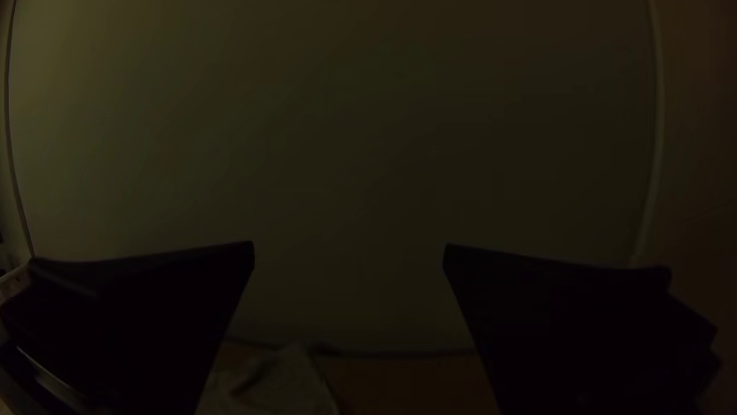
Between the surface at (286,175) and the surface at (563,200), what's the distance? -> 45.3 cm
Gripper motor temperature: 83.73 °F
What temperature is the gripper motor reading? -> The gripper motor reads 83.73 °F.
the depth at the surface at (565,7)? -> 33.2 cm
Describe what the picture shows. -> In a very dim view, the two dark jaws of a gripper point toward a large, plain, pale surface, with a crumpled light-coloured item that looks like cloth lying at the bottom on a brownish surface.
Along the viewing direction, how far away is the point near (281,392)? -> 41.2 cm
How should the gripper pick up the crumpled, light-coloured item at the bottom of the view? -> Pinch a raised fold gently between the jaws and lift slowly so it doesn't slip or snag.
